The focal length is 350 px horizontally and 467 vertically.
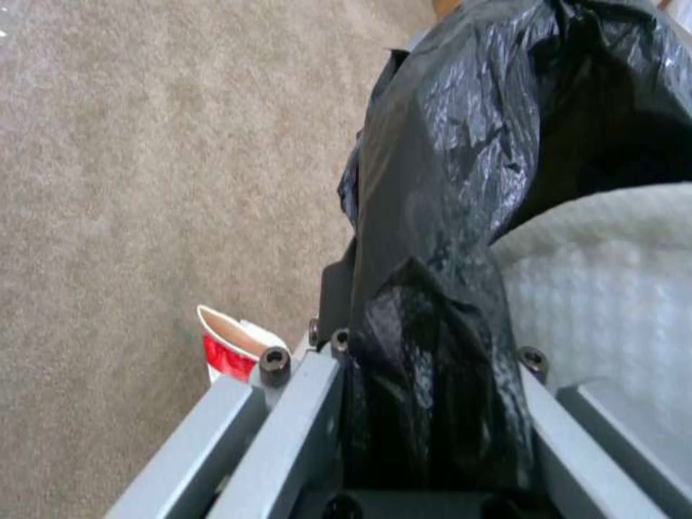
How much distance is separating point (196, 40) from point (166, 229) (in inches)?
10.47

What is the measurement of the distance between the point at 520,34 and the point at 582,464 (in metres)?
0.110

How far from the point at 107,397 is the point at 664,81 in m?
0.449

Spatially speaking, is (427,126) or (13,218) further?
(13,218)

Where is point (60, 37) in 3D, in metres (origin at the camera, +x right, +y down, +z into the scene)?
(-0.366, -0.210, 0.445)

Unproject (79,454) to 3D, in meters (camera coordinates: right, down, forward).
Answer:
(-0.246, 0.137, 0.320)

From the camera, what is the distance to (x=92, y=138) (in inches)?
16.66

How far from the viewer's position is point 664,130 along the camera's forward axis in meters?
0.155

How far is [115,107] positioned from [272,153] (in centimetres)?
21.4

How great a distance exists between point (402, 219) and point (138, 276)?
393 millimetres

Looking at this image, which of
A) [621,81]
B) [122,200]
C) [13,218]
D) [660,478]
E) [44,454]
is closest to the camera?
[660,478]

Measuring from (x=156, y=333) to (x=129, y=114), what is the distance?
0.228 m

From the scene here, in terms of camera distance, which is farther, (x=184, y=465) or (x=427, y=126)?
(x=427, y=126)

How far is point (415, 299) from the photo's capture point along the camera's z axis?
0.295 ft

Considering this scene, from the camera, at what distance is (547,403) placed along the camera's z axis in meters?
0.083

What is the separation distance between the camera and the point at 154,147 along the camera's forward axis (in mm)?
461

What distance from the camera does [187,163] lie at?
479 millimetres

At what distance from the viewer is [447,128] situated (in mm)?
111

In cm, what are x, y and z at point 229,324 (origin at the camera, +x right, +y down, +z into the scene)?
(-11.3, 4.8, 33.9)

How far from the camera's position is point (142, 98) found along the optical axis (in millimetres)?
476

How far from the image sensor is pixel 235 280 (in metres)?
0.457

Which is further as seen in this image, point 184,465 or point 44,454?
point 44,454

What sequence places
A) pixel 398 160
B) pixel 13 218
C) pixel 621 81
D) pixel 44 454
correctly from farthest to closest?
1. pixel 13 218
2. pixel 44 454
3. pixel 621 81
4. pixel 398 160
